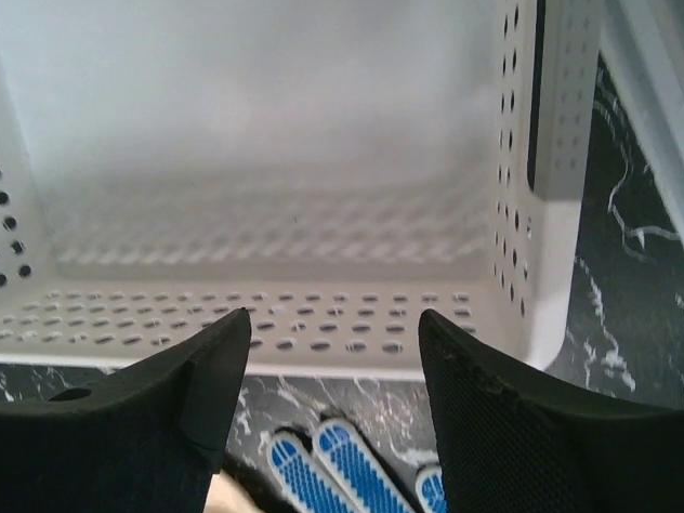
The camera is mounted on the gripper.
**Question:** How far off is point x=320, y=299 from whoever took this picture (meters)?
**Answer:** 0.229 m

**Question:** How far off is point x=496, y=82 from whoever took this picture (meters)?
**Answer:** 0.195 m

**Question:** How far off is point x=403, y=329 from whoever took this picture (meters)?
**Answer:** 0.197 m

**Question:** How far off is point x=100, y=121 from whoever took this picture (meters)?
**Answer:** 0.228 m

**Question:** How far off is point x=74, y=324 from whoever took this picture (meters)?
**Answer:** 0.225 m

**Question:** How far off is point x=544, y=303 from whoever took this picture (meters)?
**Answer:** 0.143 m

